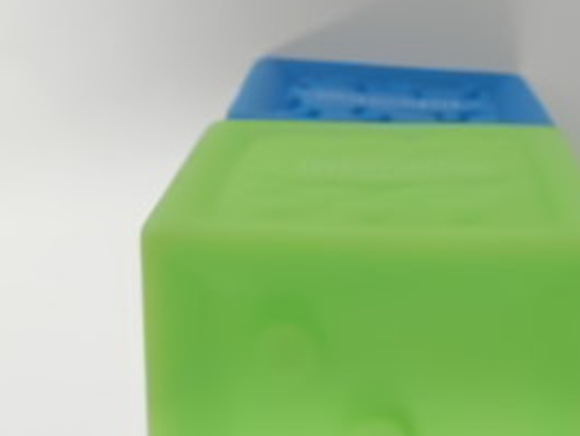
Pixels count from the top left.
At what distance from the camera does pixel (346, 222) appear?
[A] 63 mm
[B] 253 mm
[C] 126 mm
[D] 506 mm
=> [C]
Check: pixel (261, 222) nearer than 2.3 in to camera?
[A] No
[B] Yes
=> [A]
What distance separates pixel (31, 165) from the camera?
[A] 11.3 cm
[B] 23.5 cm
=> [B]
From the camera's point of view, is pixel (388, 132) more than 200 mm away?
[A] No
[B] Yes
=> [A]
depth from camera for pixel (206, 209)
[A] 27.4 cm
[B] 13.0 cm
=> [B]
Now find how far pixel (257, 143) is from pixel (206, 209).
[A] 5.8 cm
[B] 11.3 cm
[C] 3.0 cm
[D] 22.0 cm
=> [C]
